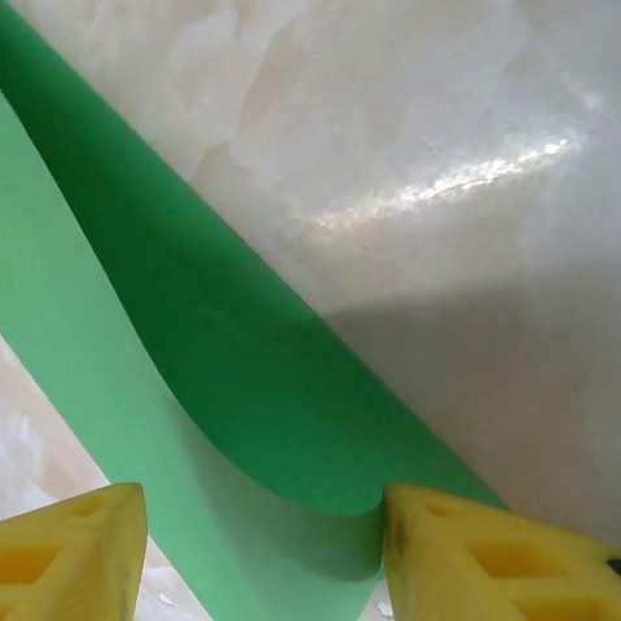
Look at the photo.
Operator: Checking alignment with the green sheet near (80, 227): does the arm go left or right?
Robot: left
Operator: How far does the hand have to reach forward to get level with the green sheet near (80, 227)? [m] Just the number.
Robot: 0.056
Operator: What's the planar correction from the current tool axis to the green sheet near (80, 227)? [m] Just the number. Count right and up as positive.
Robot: -0.045, 0.037
